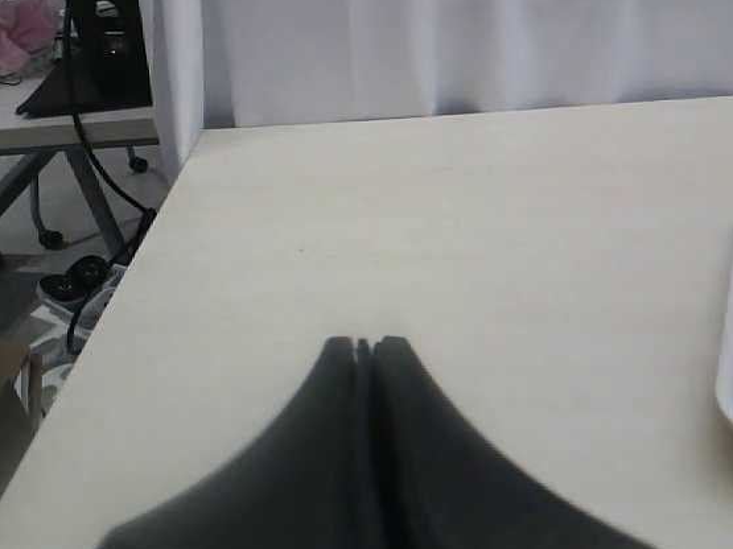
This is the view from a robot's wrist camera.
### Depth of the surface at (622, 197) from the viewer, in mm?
It's about 502 millimetres away.

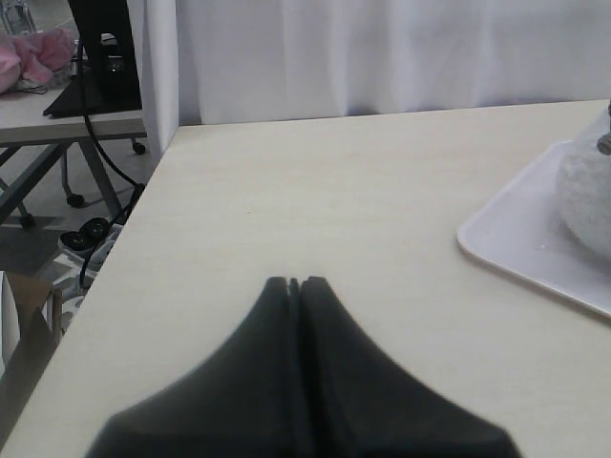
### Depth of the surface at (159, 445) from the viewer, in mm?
It's about 49 millimetres away.

